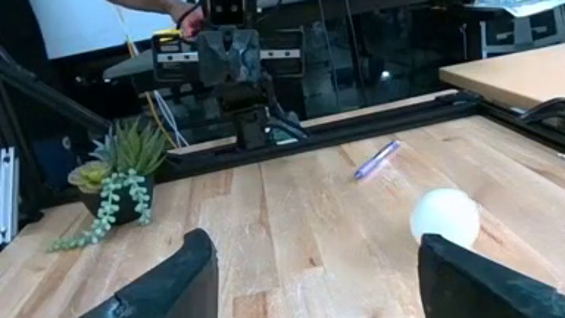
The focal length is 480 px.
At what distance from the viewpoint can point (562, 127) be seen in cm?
64.8

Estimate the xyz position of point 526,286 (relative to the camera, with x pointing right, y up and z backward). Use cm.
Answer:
(4.0, -2.1, -7.8)

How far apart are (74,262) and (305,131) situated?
1.357 feet

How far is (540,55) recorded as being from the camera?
1.04m

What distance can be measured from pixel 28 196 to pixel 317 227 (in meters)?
0.49

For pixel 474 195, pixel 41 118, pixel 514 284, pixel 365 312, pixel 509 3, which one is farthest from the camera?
pixel 509 3

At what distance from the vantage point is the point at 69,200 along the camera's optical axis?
0.77 metres

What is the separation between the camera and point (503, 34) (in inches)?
83.44

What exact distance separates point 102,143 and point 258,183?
27.0 cm

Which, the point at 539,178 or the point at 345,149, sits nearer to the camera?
the point at 539,178

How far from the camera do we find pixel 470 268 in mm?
85

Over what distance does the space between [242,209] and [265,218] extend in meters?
0.05

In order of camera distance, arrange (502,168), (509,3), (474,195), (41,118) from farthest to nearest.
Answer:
(509,3), (41,118), (502,168), (474,195)

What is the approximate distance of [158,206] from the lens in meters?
0.67

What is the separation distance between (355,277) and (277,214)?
175mm

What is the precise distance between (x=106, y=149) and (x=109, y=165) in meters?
0.03

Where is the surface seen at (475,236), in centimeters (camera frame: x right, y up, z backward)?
(18.1, -7.3, -44.7)

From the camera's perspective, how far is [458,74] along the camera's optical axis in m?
1.02

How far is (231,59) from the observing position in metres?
0.54

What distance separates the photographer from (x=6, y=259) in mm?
604

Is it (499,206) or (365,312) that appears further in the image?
(499,206)

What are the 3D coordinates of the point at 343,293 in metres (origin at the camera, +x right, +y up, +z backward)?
(0.051, -0.114, -0.402)

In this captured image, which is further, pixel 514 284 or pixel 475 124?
pixel 475 124
